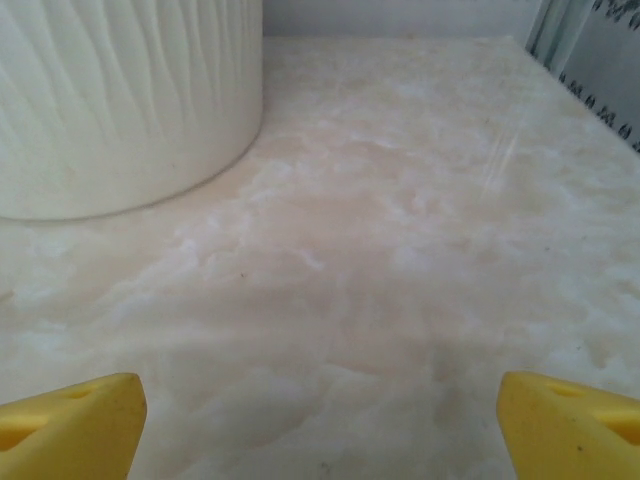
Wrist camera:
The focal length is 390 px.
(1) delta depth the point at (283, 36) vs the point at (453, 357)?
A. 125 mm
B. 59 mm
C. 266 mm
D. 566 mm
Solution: C
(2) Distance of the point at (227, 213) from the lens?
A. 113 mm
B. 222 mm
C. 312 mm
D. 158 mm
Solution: B
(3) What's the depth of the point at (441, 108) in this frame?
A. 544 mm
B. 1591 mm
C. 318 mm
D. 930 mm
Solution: C
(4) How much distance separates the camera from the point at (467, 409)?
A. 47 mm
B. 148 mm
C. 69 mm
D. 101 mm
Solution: B
